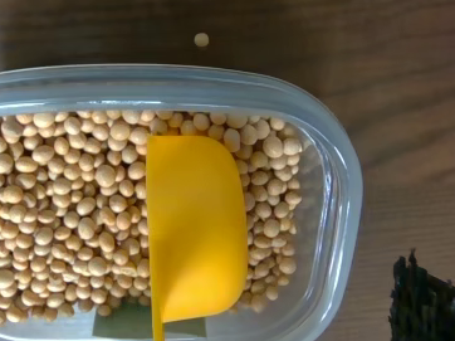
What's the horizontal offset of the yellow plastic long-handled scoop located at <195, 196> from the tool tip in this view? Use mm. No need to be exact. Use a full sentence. The off-center distance of the yellow plastic long-handled scoop located at <195, 196> from the gripper centerline is 7 mm to the right.
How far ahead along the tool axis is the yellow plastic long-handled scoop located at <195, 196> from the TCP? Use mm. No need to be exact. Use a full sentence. Along where the gripper points, the separation between its tips and the yellow plastic long-handled scoop located at <195, 196> is 46 mm.
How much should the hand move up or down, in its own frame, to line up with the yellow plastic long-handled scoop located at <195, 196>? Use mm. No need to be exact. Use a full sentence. In the gripper's frame, the yellow plastic long-handled scoop located at <195, 196> sits relative to its pointing line, up or down, at 8 mm up.
